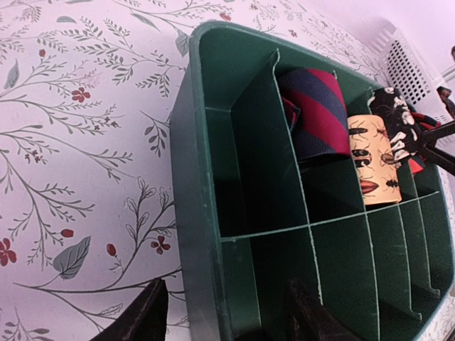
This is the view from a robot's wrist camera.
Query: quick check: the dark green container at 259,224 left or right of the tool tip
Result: right
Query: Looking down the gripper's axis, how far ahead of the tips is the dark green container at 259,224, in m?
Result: 0.069 meters
